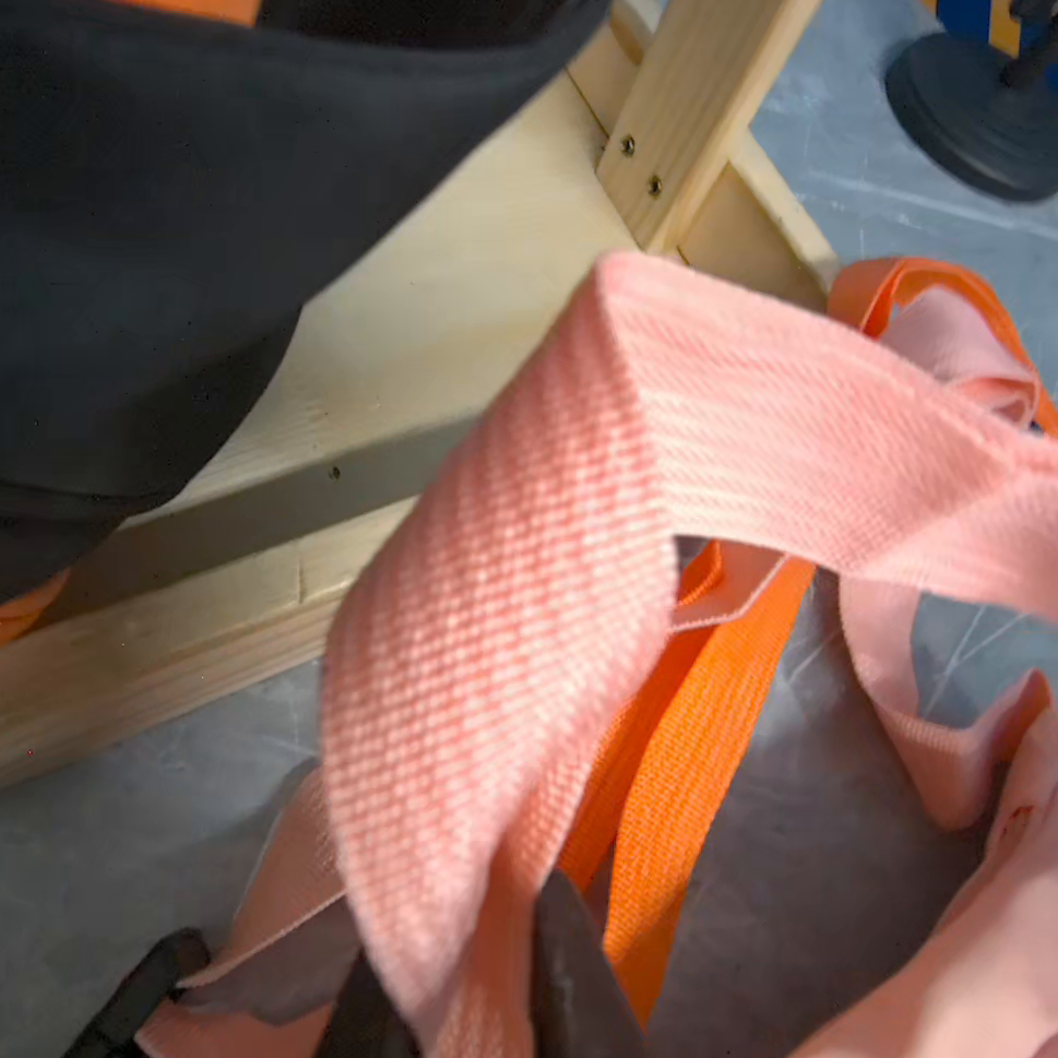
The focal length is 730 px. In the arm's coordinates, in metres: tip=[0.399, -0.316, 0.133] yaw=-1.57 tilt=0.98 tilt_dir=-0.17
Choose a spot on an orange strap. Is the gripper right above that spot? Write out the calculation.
Orange strap: pixel (684, 762)
Spot straight below the gripper: (485, 912)
Offset right in the picture ≈ 0.078 m
Offset up in the picture ≈ 0.034 m
Picture right, in the arm's axes = (cos(yaw), sin(yaw)) = (cos(-1.57), sin(-1.57)) = (0.001, -1.000)
Picture up, in the arm's axes = (-sin(yaw), cos(yaw)) = (1.000, 0.001)
Move = offset right * picture right + offset up * picture up = 0.078 * (0.001, -1.000) + 0.034 * (1.000, 0.001) = (0.034, -0.078) m
New position = tip + move = (0.399, -0.316) + (0.034, -0.078) = (0.433, -0.394) m
Distance to move = sqrt(0.034^2 + (-0.078)^2) = 0.085 m
Lined up (within 0.02 m)? 0.085 >= 0.02, so no
